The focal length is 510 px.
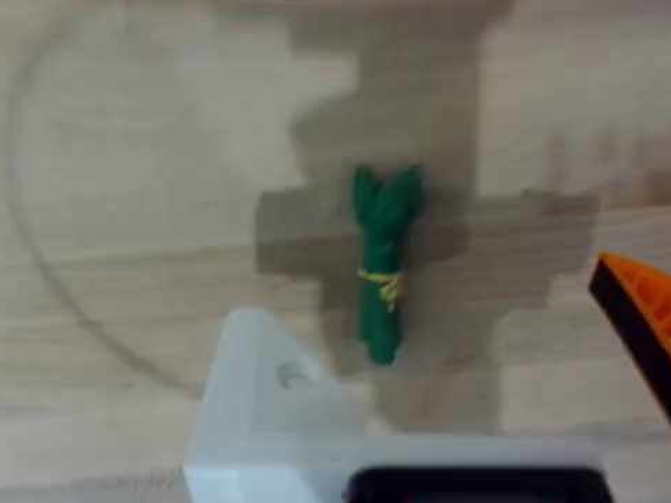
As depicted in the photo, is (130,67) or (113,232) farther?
(113,232)

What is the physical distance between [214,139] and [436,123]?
11.1 cm

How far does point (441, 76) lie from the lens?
0.247 meters

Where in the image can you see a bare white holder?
(266, 405)

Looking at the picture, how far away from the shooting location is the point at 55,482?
32.0 cm

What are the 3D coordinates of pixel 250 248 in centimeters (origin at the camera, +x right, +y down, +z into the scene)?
(-4.5, -0.2, 27.6)

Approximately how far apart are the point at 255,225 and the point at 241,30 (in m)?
0.095

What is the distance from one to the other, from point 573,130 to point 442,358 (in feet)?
0.477

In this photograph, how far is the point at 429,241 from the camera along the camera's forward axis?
277 mm

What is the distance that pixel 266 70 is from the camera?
0.807 feet

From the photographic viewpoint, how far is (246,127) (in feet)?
0.838

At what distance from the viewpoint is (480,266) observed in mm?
282

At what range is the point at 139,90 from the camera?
0.249 m

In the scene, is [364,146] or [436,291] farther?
[436,291]

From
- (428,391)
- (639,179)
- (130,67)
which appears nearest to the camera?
(130,67)

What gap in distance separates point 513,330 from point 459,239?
0.221 ft

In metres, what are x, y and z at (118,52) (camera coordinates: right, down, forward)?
(-0.101, -0.093, 0.243)

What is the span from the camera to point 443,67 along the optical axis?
0.246m
